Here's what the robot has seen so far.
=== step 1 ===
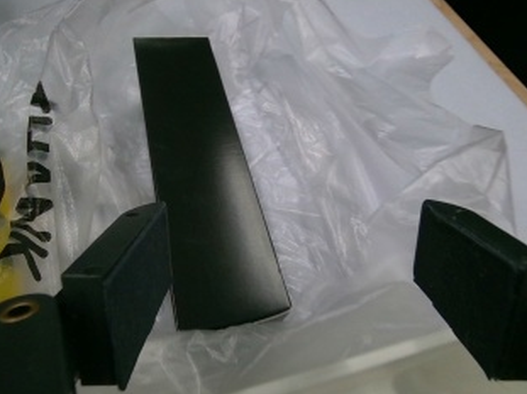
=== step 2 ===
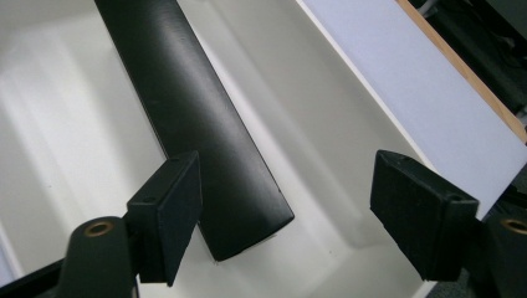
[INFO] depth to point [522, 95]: 64.8 inches.
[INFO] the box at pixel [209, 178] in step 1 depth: 7.1 inches.
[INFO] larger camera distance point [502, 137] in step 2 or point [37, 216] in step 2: Point [502, 137] in step 2.
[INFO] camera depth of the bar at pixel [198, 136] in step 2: 6.0 inches.
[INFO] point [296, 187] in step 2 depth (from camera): 8.7 inches.
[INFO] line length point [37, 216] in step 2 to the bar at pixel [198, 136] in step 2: 4.3 inches.
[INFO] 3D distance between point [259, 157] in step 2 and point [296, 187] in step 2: 3.0 inches.
